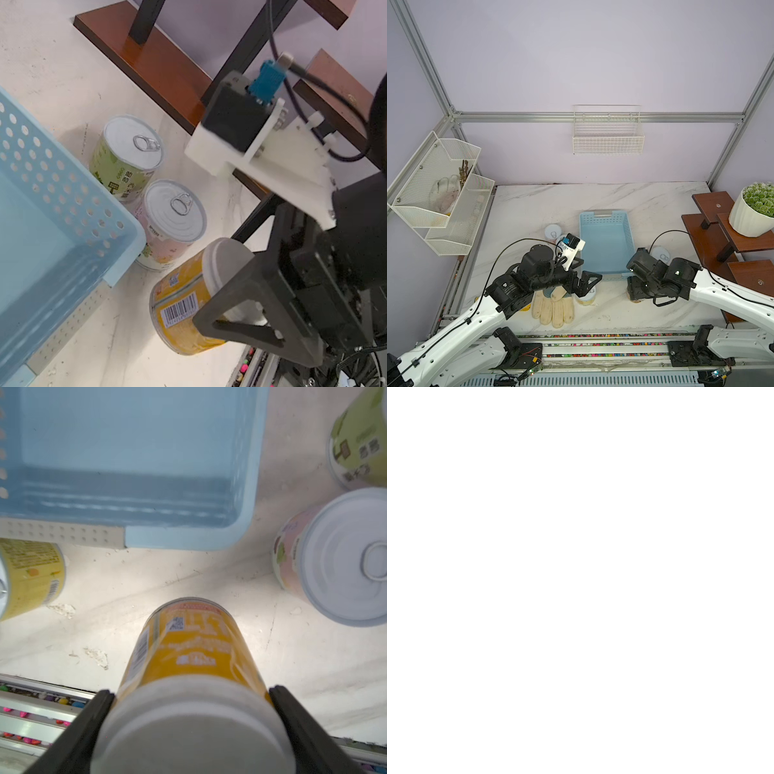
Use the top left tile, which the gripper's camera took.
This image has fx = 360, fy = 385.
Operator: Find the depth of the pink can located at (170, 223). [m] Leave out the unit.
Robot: 0.370
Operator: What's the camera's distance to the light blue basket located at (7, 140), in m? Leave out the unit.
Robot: 0.335
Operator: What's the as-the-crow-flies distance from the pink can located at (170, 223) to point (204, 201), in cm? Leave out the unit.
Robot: 15.0
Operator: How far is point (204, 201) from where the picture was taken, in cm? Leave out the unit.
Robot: 51.4
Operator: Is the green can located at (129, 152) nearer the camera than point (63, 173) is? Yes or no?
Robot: no
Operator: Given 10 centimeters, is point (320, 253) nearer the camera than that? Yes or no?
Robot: no
